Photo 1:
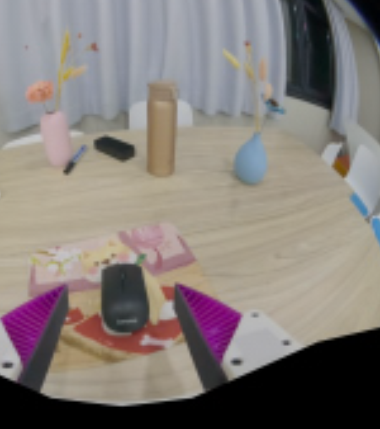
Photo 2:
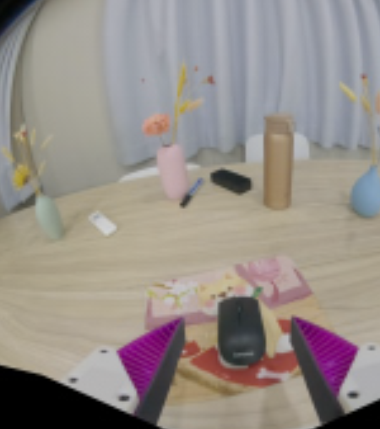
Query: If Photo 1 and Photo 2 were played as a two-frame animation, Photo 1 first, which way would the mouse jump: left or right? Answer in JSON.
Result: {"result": "right"}
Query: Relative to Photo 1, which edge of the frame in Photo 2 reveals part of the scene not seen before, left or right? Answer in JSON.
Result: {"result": "left"}
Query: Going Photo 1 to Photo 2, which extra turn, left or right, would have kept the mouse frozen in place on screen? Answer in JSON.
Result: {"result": "right"}
